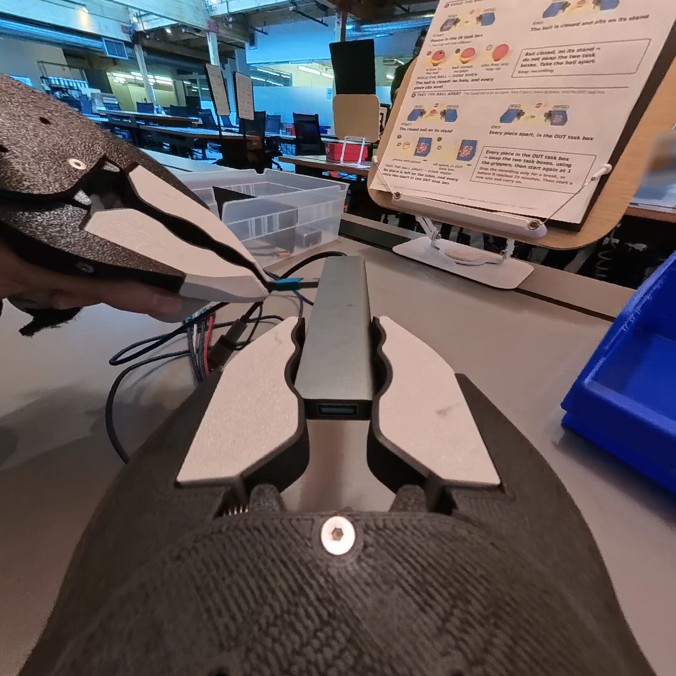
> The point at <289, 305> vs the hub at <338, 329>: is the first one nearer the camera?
No.
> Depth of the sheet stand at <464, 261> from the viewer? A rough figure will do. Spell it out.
Fifty-one centimetres.
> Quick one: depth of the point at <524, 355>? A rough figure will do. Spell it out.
Thirty centimetres.
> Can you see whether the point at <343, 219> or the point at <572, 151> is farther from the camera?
The point at <343, 219>.
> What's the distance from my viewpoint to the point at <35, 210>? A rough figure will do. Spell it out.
Eleven centimetres.
